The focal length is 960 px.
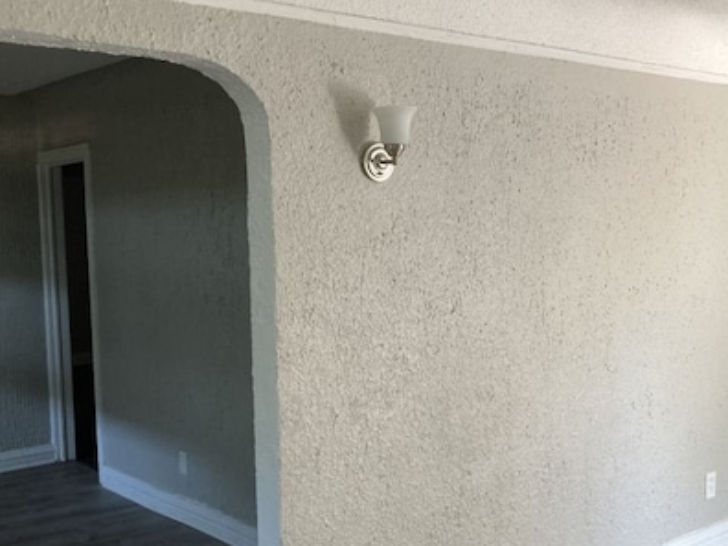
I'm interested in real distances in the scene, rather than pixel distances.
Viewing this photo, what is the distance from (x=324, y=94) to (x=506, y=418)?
1288mm

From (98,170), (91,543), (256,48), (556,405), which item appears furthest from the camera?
(98,170)

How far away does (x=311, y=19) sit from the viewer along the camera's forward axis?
9.20 ft

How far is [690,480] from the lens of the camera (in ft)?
13.2

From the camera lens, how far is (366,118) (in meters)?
2.92

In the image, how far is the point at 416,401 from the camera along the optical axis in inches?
121

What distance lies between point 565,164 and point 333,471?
1414 millimetres

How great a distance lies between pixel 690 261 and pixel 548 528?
4.24 ft

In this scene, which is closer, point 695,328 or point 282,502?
point 282,502

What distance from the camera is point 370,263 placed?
295cm

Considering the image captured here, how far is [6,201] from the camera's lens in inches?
243

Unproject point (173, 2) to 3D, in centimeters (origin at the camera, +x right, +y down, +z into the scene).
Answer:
(-48, -69, 253)

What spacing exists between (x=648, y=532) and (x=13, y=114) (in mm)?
4526

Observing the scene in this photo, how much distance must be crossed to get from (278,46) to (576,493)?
77.5 inches

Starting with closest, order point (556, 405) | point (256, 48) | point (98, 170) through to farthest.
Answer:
1. point (256, 48)
2. point (556, 405)
3. point (98, 170)

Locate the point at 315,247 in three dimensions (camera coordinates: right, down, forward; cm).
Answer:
(-14, -7, 283)

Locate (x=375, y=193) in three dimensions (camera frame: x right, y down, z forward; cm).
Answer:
(4, -24, 296)

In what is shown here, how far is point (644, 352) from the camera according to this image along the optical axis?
3.78 m

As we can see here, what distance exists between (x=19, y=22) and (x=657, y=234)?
2513mm

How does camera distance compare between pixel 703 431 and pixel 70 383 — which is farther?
pixel 70 383

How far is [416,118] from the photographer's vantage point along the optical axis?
3050mm

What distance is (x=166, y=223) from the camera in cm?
485
